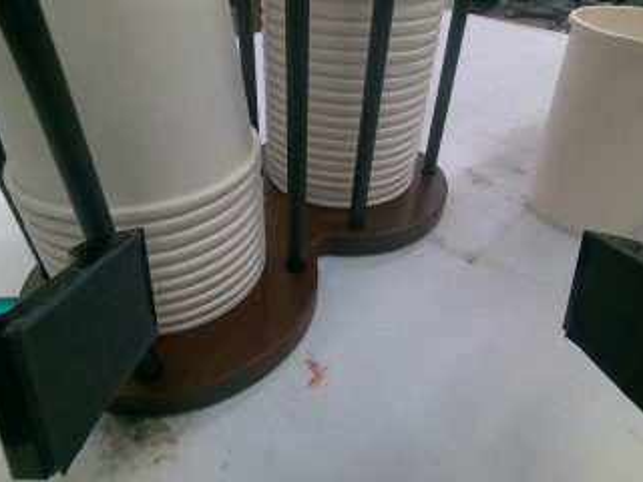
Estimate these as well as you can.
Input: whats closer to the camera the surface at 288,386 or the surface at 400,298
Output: the surface at 288,386
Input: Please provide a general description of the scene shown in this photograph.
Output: Two stacks of white cups stand in a holder with a brown base and dark upright rods, resting on a pale, somewhat stained surface. A separate white cup stands on the right, and the dark jaws of a gripper are visible at the left and right edges.
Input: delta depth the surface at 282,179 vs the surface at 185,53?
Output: approx. 104 mm
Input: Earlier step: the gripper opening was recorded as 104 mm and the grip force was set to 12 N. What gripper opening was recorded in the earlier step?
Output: 104 mm
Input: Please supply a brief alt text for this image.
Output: Stacked white cups in a brown-based holder
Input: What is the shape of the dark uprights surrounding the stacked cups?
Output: Thin, straight rods
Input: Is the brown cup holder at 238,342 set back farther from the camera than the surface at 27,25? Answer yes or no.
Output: yes
